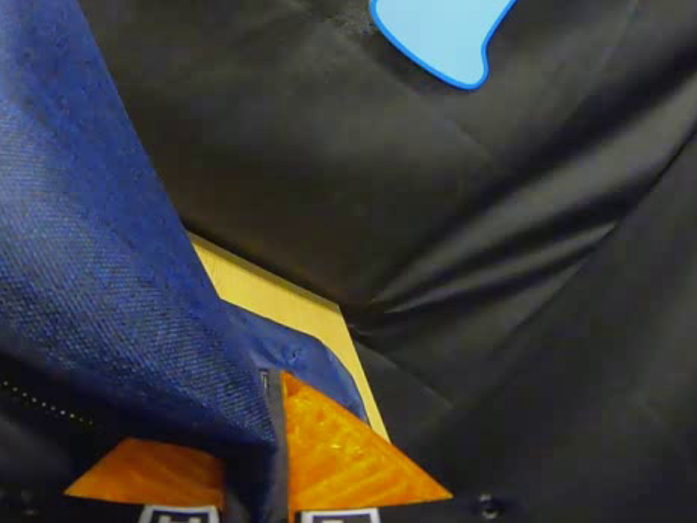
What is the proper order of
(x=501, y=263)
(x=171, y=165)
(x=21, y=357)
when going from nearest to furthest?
1. (x=21, y=357)
2. (x=171, y=165)
3. (x=501, y=263)

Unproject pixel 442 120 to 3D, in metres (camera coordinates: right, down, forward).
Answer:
(0.111, -0.177, 0.524)

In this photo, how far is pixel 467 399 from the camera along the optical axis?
0.834 metres

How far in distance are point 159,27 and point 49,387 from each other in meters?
0.425

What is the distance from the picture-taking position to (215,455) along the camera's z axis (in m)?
0.105

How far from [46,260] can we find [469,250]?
2.034 feet

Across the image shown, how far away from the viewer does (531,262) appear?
2.333 feet

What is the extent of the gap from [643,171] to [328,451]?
2.569 ft

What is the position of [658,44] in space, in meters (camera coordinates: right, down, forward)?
(0.493, -0.327, 0.554)

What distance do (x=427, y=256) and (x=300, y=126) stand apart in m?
0.272

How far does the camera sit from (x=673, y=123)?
650 millimetres

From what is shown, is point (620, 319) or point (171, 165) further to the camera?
point (620, 319)

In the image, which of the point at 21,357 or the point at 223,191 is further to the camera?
the point at 223,191

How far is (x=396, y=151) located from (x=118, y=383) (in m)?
0.488

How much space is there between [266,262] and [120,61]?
1.068 feet

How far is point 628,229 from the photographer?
73.0cm

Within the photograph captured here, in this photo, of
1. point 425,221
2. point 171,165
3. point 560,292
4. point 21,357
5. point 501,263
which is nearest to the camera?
point 21,357

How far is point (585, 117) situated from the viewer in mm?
585

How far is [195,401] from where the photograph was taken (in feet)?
0.320

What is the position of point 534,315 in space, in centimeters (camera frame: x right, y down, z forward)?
(32.0, 11.5, 78.8)

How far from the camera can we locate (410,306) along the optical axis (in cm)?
69.6

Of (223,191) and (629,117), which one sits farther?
(629,117)

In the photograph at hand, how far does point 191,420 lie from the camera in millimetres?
98
